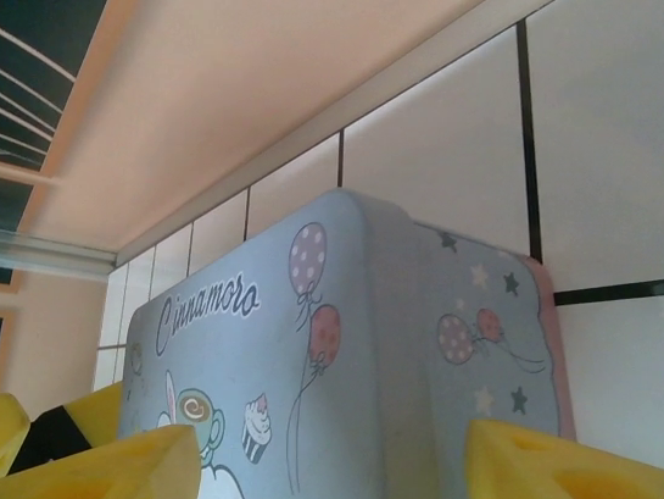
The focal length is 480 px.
Prompt: Does point (217, 33) appear closer to the camera than point (249, 428) in this picture? Return a boolean.
Response: false

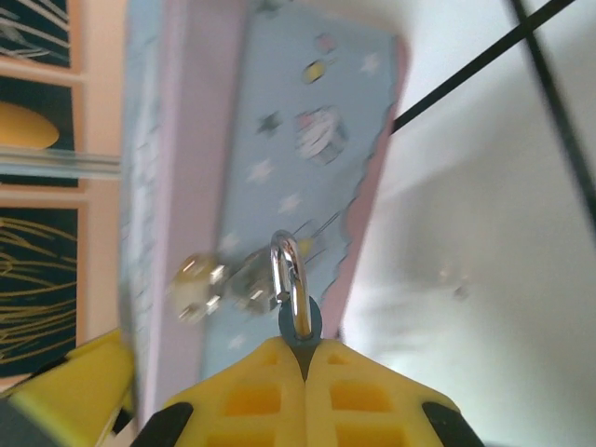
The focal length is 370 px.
Prompt: Does point (492, 331) appear closer to the camera than point (101, 126) in this picture? Return a boolean.
Response: true

